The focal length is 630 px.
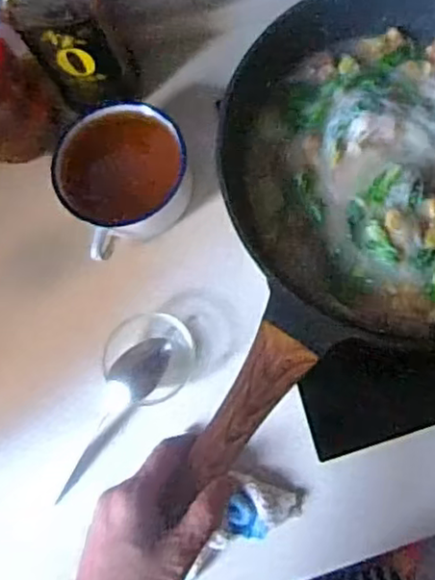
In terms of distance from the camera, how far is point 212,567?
63.1 centimetres

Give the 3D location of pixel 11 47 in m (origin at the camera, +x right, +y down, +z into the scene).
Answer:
(-0.193, -0.231, 0.602)

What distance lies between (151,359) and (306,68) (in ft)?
1.077

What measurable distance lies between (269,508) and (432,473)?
168 millimetres

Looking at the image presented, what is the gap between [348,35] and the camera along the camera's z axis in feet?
1.952

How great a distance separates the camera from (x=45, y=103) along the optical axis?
2.239 feet

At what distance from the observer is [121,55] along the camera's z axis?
665mm

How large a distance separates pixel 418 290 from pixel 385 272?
32mm

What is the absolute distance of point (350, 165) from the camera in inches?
22.39

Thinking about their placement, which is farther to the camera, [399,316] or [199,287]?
[199,287]

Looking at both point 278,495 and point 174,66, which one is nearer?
point 278,495

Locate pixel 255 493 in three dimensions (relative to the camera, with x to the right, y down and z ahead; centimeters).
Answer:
(4.0, 18.8, 63.9)

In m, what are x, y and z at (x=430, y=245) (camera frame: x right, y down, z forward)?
(0.187, -0.039, 0.536)

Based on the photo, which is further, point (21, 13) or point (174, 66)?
point (174, 66)

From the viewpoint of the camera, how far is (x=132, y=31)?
2.162 ft

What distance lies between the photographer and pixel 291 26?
579 mm

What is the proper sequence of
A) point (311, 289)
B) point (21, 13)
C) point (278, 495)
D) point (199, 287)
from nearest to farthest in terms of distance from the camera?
point (311, 289)
point (21, 13)
point (278, 495)
point (199, 287)

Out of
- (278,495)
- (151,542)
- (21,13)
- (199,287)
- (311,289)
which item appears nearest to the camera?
(151,542)

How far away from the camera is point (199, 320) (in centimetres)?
70.3

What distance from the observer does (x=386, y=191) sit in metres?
0.553

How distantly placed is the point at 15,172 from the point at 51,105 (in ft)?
0.273

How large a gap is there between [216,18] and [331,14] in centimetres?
20.1

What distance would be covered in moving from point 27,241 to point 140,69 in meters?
0.226
